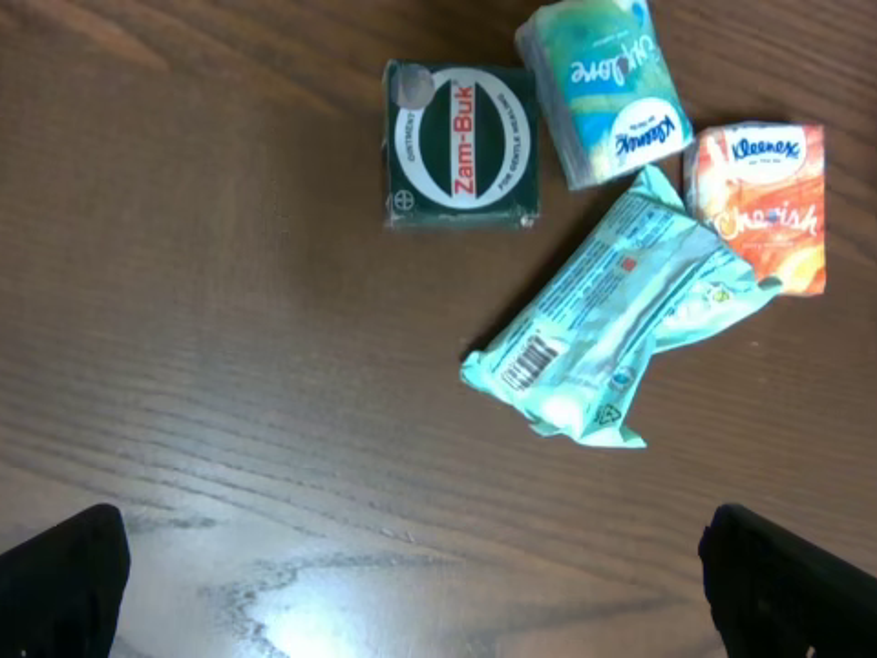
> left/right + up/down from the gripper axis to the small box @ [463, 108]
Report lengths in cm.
right: 2.0 cm, then up: 4.7 cm
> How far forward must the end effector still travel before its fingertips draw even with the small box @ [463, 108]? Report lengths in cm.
18.2 cm
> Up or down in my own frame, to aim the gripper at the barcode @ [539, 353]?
down
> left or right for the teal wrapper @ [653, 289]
right
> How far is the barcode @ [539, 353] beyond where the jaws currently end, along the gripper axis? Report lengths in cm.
14.5 cm
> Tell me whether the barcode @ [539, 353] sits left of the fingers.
no
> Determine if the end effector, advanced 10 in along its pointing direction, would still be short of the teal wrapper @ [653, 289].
no
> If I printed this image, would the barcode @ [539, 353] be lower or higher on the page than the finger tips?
higher
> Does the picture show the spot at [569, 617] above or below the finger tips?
below
